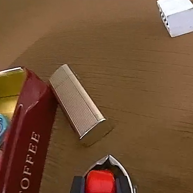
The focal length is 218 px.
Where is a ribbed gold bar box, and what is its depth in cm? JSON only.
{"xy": [80, 110], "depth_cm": 18.5}
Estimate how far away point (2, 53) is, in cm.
32.1
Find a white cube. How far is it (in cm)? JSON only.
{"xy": [177, 17], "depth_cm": 17.6}
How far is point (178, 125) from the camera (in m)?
0.16
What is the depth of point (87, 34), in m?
0.24
